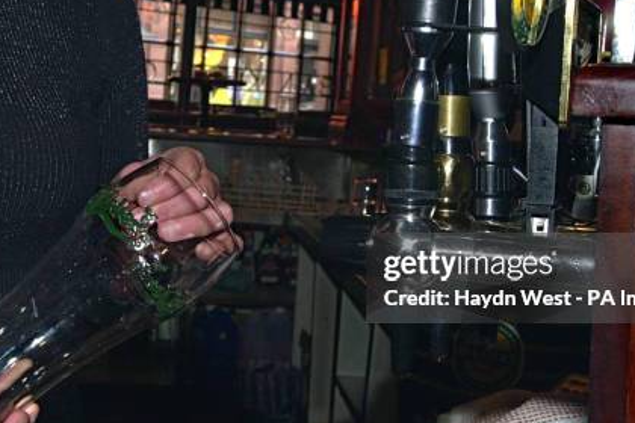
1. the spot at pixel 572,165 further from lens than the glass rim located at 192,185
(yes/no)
Yes
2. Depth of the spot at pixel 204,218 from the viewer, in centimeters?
94.6 cm
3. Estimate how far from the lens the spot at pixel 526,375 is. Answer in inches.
62.1 in
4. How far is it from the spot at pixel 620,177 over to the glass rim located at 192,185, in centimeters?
26.3 cm
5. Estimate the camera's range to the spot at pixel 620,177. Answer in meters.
0.903 m
